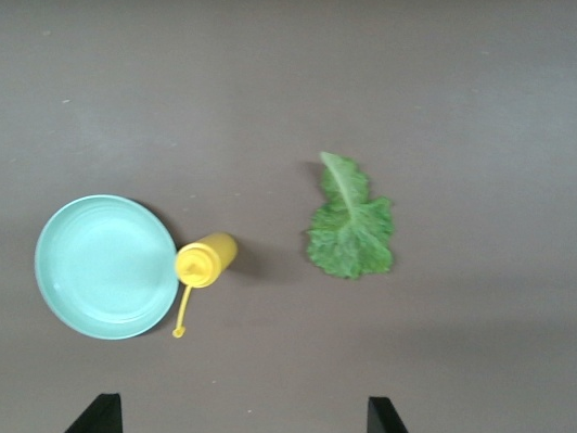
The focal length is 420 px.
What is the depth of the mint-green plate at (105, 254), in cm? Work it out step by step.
Real size ≈ 19.7 cm
Edges: (106, 195), (106, 339)
Size in the image = 339 - 195 = 144 px
Depth = focal length × real size / size in the image = 420 × 19.7 / 144 = 57.5 cm
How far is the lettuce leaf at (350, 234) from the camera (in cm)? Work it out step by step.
Real size ≈ 14.9 cm
Edges: (348, 277), (354, 163)
Size in the image = √((354 - 348)² + (277 - 163)²) = 114 px
Depth = focal length × real size / size in the image = 420 × 14.9 / 114 = 54.9 cm
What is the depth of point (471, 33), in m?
0.51
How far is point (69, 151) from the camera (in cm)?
56.7
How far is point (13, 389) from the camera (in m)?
0.63
